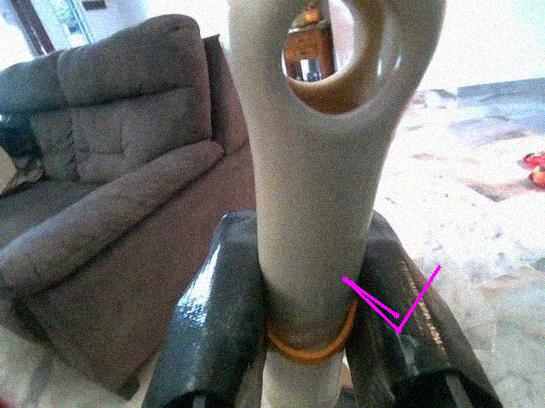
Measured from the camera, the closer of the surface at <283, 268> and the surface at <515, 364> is the surface at <283, 268>.
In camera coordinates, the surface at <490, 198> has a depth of 145 centimeters.
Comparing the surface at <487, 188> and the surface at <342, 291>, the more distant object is the surface at <487, 188>.
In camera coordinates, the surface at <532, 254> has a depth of 114 centimeters.
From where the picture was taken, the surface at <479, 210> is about 140 centimeters away.
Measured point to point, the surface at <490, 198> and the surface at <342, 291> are 164 centimeters apart.
